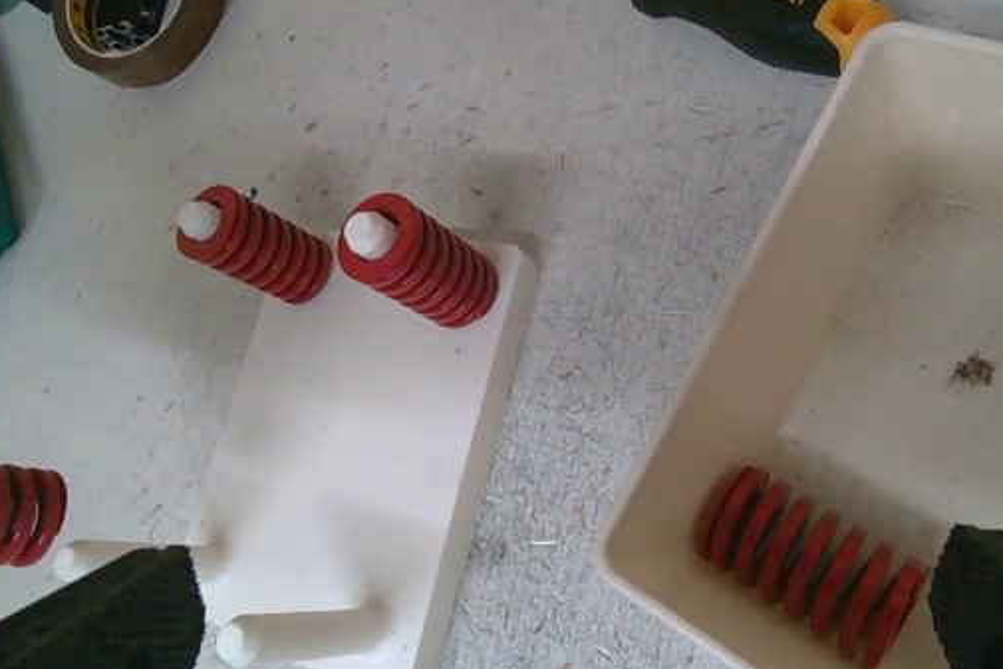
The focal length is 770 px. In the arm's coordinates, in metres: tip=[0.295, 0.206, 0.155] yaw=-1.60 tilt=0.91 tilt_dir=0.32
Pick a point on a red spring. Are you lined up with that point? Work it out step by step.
Red spring: pixel (759, 536)
Spot straight below the gripper: (738, 590)
Offset right in the image ≈ 0.005 m
Offset up in the image ≈ 0.013 m
Image right, in the arm's axes = (cos(yaw), sin(yaw)) = (cos(-1.60), sin(-1.60)) = (-0.029, -1.000)
Image up, in the arm's axes = (-sin(yaw), cos(yaw)) = (1.000, -0.029)
Move = offset right × image right + offset up × image up = 0.005 × (-0.029, -1.000) + 0.013 × (1.000, -0.029) = (0.013, -0.005) m
Target = tip + move = (0.295, 0.206) + (0.013, -0.005) = (0.308, 0.201) m
Distance to move = √(0.013² + (-0.005)²) = 0.014 m
Lined up (within 0.02 m)? 0.014 < 0.02, so yes
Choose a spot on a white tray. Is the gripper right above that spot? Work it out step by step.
White tray: pixel (984, 195)
Spot straight below the gripper: (738, 590)
Offset right in the image ≈ 0.074 m
Offset up in the image ≈ 0.105 m
Image right, in the arm's axes = (cos(yaw), sin(yaw)) = (cos(-1.60), sin(-1.60)) = (-0.029, -1.000)
Image up, in the arm's axes = (-sin(yaw), cos(yaw)) = (1.000, -0.029)
Move = offset right × image right + offset up × image up = 0.074 × (-0.029, -1.000) + 0.105 × (1.000, -0.029) = (0.103, -0.077) m
Target = tip + move = (0.295, 0.206) + (0.103, -0.077) = (0.398, 0.129) m
Distance to move = √(0.103² + (-0.077)²) = 0.129 m
Lined up (within 0.02 m)? 0.129 ≥ 0.02, so no
